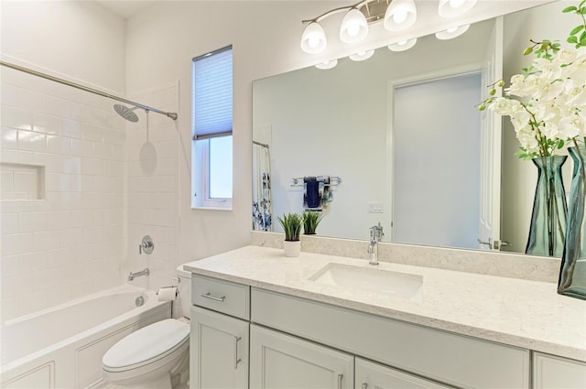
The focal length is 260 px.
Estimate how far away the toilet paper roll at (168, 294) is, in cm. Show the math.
Opposite edges: (157, 294), (177, 294)
True span ≈ 13.6 cm
Span in pixels = 177 - 157 = 20 px
Distance from the camera = focal length * true span / span in pixels = 260 * 13.6 / 20 = 176.8 cm
